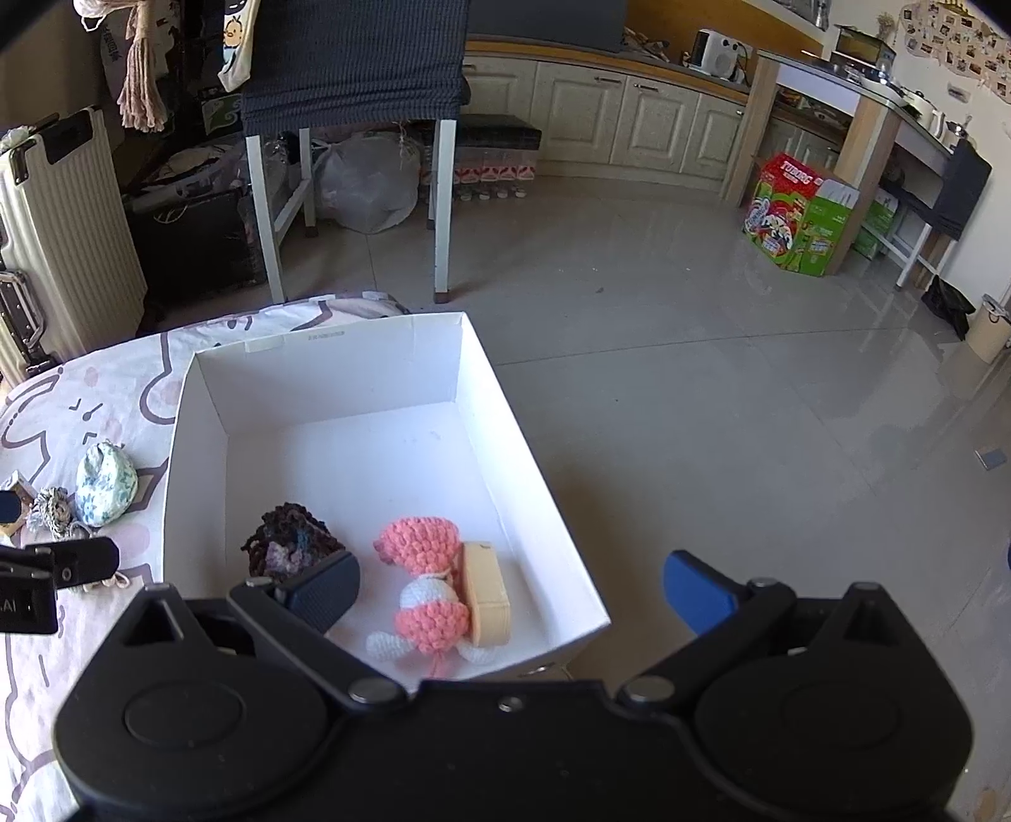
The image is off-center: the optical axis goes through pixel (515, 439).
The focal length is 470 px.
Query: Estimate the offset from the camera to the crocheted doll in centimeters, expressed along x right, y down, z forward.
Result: (-6.2, 11.0, 32.6)
